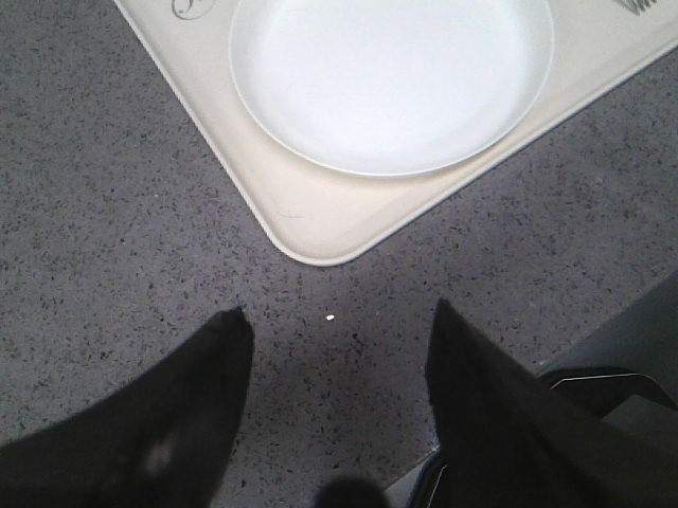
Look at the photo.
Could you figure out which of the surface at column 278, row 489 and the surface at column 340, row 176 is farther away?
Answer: The surface at column 340, row 176.
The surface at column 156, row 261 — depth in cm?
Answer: 28.0 centimeters.
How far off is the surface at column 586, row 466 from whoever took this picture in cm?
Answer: 6.6 centimeters.
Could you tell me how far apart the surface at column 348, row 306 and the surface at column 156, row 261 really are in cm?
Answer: 10.6 centimeters.
